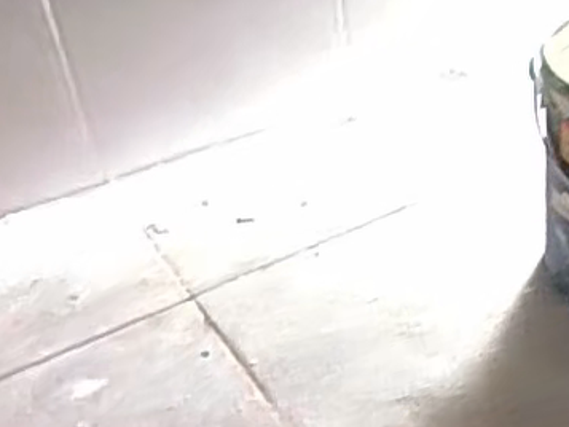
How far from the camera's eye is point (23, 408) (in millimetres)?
678

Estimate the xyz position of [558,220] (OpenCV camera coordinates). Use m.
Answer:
(0.195, 0.005, 0.688)

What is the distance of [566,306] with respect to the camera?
2.218ft

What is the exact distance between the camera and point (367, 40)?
96.4 centimetres

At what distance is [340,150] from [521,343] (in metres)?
0.325

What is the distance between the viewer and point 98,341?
2.388ft

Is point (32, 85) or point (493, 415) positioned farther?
point (32, 85)

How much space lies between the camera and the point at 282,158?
2.903 feet

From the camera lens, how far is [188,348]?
2.319 feet

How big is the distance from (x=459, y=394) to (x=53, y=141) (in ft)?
2.075

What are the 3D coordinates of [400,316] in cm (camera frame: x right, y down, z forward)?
(8.5, 7.5, 70.7)

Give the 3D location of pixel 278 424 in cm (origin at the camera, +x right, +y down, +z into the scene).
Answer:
(-0.4, 13.8, 63.8)

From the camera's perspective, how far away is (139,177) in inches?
34.80

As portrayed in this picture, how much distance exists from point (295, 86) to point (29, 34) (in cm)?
25.8

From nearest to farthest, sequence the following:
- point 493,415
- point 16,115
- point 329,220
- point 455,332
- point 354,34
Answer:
1. point 493,415
2. point 455,332
3. point 329,220
4. point 354,34
5. point 16,115

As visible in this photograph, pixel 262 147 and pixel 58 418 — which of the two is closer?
pixel 58 418

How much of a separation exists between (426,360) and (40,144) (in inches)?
23.89

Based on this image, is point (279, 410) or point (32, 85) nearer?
point (279, 410)

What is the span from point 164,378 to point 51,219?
0.245 meters

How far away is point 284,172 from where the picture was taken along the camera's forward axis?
875mm

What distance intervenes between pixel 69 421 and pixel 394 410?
21.8 cm

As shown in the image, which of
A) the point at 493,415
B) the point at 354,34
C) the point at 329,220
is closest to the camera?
the point at 493,415

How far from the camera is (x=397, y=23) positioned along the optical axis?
96.6 cm
